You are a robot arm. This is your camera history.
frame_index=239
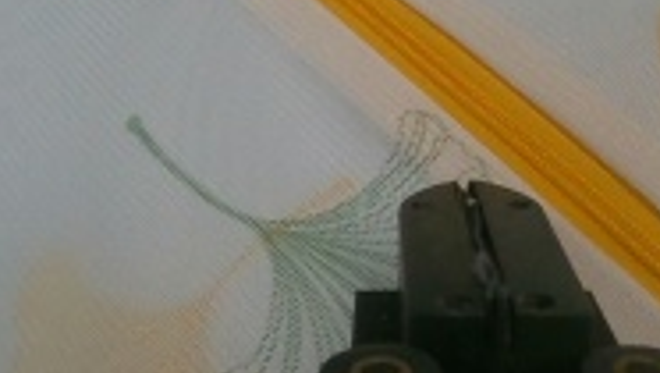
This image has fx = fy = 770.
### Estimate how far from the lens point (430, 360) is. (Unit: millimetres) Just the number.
71

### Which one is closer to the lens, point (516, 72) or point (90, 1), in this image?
point (516, 72)

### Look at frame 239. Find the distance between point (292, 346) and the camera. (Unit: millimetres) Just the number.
112

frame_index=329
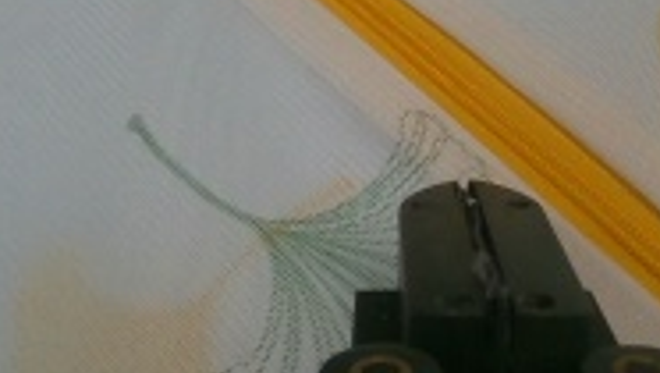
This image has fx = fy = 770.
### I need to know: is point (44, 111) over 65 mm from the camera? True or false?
true

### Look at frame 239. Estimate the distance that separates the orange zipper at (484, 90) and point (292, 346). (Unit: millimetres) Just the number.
50

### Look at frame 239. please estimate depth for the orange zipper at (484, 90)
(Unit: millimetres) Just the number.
123

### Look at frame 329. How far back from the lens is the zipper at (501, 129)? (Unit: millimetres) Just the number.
119

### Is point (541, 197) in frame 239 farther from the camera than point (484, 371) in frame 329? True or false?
true

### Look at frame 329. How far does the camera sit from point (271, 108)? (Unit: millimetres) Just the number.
131

